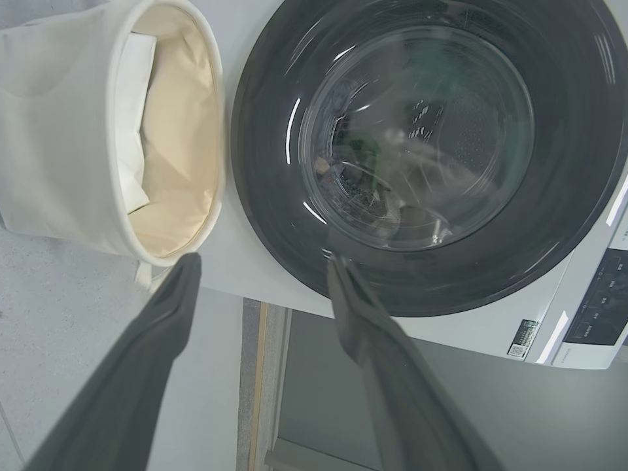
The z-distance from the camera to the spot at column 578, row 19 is 13.4 inches.
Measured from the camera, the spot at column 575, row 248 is 17.7 inches away.
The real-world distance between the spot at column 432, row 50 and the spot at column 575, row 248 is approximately 12.6 inches.
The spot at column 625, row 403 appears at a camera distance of 51.6 inches.
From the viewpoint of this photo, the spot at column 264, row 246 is 19.4 inches away.
